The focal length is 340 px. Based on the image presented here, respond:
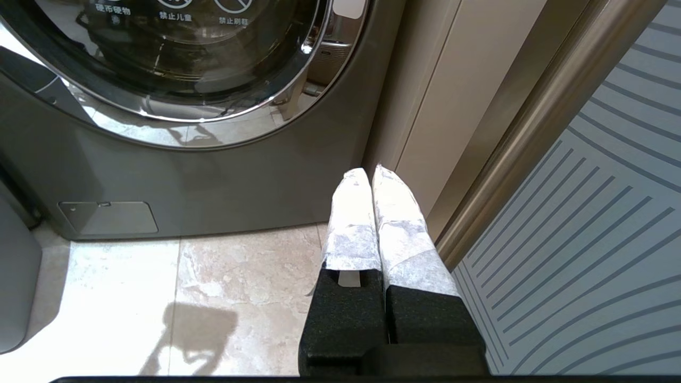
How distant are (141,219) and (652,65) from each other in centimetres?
81.1

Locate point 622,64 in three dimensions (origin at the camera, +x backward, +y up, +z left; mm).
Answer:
(-261, 101, -220)

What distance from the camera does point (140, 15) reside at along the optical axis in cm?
44.5

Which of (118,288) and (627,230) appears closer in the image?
(627,230)

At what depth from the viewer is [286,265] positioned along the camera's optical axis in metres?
0.797

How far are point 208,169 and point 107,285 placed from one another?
328mm

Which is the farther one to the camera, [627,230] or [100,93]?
[100,93]

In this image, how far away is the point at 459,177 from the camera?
36.1 cm

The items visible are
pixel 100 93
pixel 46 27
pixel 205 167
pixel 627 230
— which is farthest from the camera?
pixel 205 167

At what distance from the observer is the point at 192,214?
730 millimetres

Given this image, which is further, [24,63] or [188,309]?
[188,309]

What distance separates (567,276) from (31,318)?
853 mm

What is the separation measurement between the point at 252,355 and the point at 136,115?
18.71 inches

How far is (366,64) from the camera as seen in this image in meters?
0.574

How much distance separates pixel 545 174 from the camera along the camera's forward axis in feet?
0.953

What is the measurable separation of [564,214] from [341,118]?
43.9cm

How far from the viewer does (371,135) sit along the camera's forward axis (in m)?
0.764

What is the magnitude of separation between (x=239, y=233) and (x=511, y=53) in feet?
2.219

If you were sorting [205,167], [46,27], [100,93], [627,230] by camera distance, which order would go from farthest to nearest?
1. [205,167]
2. [100,93]
3. [46,27]
4. [627,230]

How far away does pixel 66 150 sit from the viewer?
0.562 meters

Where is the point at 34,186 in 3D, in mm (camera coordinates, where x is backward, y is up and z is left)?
(-608, 13, 546)

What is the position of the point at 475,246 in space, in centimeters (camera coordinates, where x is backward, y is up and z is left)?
(-36.5, -5.6, -14.5)

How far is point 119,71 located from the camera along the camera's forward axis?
1.606ft
